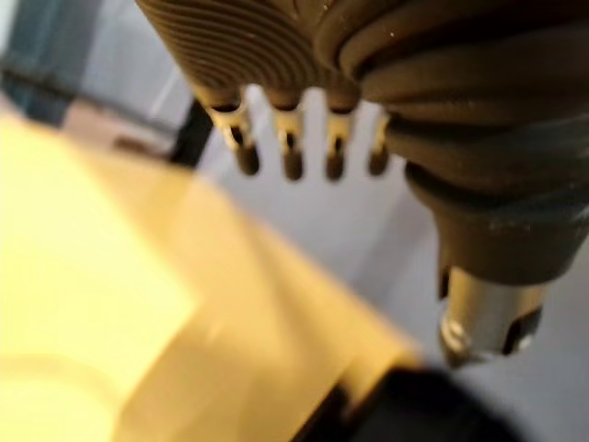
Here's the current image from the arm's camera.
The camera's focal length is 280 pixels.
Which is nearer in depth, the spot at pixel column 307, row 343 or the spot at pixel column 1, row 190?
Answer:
The spot at pixel column 307, row 343.
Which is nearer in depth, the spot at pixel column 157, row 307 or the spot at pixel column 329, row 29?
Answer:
The spot at pixel column 329, row 29.
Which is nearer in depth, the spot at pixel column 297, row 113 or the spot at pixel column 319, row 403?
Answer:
The spot at pixel column 319, row 403.
